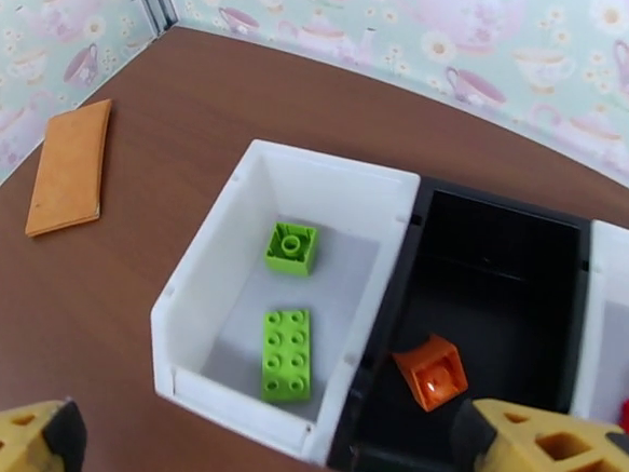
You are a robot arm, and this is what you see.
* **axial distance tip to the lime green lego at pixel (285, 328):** 6.8 inches.
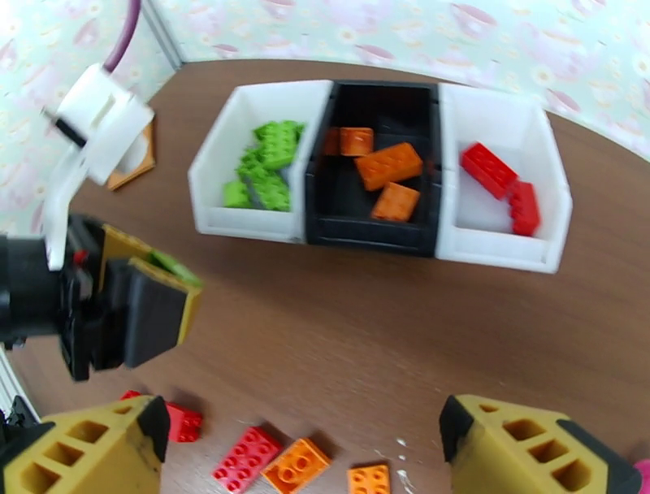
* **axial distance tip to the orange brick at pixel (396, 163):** 11.3 inches.
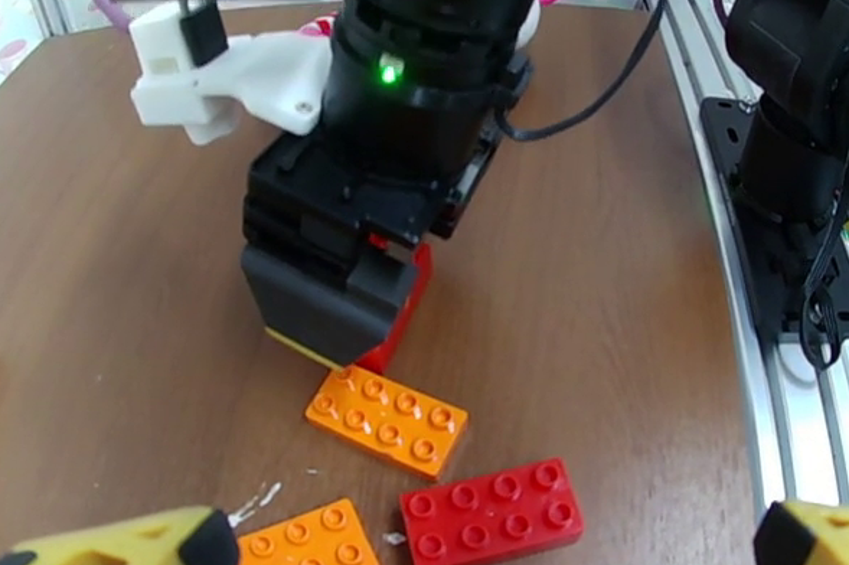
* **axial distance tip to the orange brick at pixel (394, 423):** 5.0 inches.
